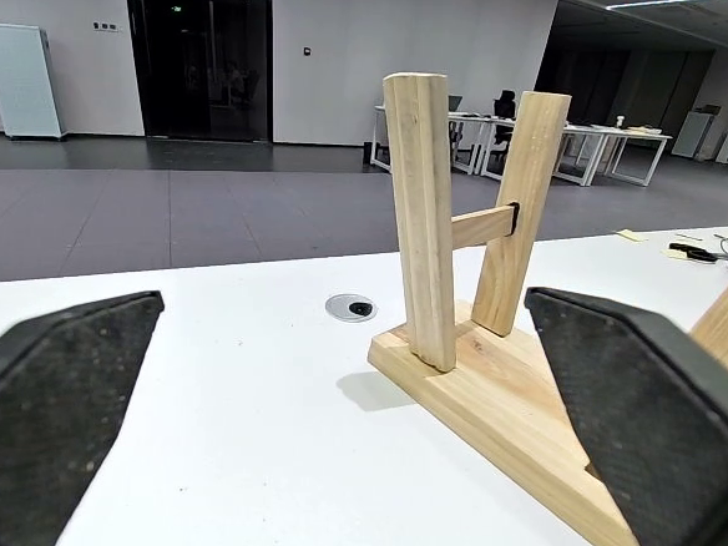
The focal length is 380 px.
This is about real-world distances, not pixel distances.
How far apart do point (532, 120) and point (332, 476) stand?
0.292 metres

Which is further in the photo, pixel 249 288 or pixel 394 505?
pixel 249 288

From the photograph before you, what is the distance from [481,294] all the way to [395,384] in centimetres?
12.5

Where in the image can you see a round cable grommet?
[352, 306]

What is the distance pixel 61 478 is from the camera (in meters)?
0.061

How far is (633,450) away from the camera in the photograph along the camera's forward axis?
60mm

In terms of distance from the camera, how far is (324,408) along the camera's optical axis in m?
0.293

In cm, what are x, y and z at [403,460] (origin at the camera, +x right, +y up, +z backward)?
(2.7, -12.9, -25.3)

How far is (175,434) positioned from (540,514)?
24.3cm

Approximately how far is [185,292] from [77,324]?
0.398 metres

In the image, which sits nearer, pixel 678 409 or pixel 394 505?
pixel 678 409

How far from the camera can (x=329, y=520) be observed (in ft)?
0.698

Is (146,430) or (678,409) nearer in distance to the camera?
(678,409)

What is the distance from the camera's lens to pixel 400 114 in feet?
0.784

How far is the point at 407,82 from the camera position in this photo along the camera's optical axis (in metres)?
0.228

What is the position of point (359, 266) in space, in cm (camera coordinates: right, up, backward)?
(-0.7, 1.0, -55.2)

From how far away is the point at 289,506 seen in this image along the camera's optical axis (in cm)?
21.8

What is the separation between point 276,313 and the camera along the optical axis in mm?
417
